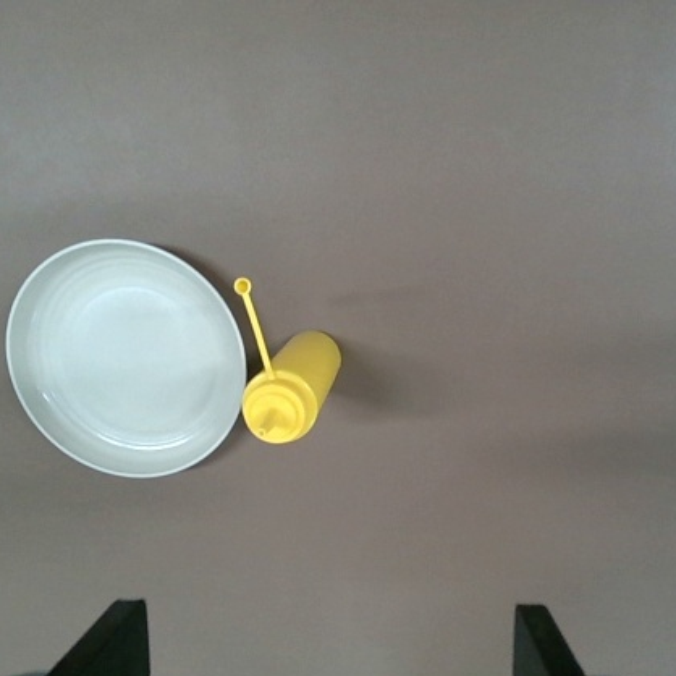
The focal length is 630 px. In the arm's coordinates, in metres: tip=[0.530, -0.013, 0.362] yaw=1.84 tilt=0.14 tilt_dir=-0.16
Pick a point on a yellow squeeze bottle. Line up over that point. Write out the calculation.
Yellow squeeze bottle: at (285, 395)
Spot straight below the gripper: (386, 355)
Offset right in the image ≈ -0.055 m
Offset up in the image ≈ 0.004 m
Image right, in the arm's axes = (cos(yaw), sin(yaw)) = (cos(1.84), sin(1.84)) = (-0.266, 0.964)
Image up, in the arm's axes = (-sin(yaw), cos(yaw)) = (-0.964, -0.266)
Move = offset right × image right + offset up × image up = -0.055 × (-0.266, 0.964) + 0.004 × (-0.964, -0.266) = (0.011, -0.054) m
Goal = tip + move = (0.530, -0.013) + (0.011, -0.054) = (0.541, -0.067) m
Length of the move = √(0.011² + (-0.054)²) = 0.055 m
Lined up to begin with (within 0.02 m)? 0.055 ≥ 0.02, so no
